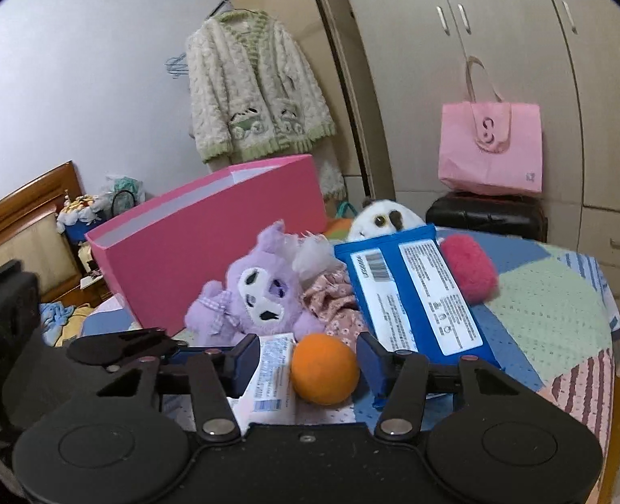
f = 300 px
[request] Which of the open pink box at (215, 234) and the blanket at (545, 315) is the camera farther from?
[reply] The open pink box.
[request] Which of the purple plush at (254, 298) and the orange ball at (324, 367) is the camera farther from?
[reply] The purple plush.
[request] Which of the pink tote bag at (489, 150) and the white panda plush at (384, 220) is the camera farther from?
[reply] The pink tote bag.
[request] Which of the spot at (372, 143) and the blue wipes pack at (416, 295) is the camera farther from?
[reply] The spot at (372, 143).
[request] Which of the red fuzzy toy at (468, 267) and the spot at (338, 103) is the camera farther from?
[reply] The spot at (338, 103).
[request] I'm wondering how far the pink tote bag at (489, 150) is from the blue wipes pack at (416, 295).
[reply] Approximately 73.6 cm.
